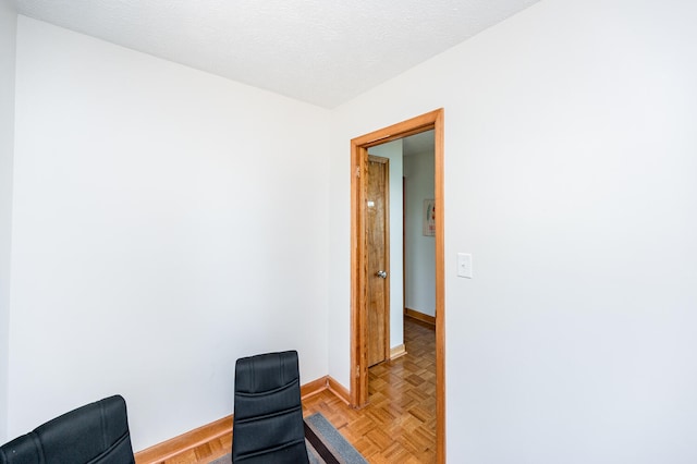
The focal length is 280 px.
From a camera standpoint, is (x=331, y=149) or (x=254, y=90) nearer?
(x=254, y=90)

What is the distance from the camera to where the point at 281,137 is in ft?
7.59

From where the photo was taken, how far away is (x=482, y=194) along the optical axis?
1492 millimetres

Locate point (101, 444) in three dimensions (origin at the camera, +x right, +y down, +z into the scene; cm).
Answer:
(-101, 87, 114)

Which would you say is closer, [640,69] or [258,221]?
[640,69]

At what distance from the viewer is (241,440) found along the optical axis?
161cm

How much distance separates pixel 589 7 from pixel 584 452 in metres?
1.84

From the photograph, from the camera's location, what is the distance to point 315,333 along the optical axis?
255 centimetres

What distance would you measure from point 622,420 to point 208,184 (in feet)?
8.11

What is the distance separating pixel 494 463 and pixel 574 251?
115cm

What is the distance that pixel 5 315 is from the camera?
135 cm

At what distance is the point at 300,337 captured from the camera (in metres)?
2.44

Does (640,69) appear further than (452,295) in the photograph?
No

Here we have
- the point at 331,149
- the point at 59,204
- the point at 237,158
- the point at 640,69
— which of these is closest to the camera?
the point at 640,69

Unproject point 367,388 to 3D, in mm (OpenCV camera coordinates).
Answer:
(168, 1379, 2453)

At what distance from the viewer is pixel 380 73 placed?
1.93m

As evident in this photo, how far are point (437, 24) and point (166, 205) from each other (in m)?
1.91

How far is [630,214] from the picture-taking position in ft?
3.46

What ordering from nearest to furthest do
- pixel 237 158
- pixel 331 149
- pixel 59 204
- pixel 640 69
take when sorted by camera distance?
pixel 640 69, pixel 59 204, pixel 237 158, pixel 331 149

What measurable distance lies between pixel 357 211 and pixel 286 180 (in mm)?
654

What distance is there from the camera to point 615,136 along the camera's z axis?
109cm

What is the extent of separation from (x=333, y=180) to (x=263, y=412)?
185cm

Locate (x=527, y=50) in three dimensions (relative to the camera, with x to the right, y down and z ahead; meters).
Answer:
(0.85, -0.86, 1.32)
